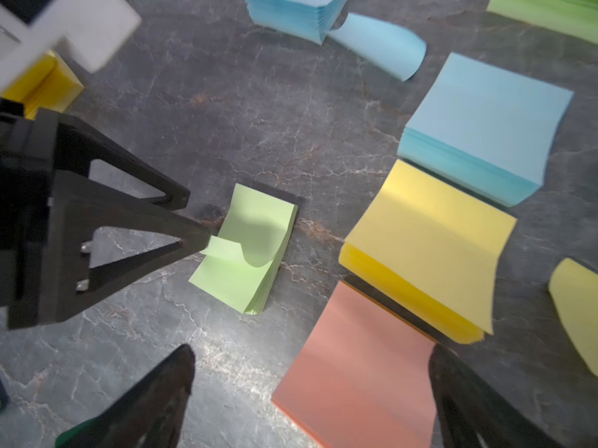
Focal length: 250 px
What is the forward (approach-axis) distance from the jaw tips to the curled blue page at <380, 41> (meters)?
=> 0.176 meters
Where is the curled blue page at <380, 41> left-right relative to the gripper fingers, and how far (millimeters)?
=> right: 55 millimeters
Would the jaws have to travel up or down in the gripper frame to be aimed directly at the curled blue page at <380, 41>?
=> up
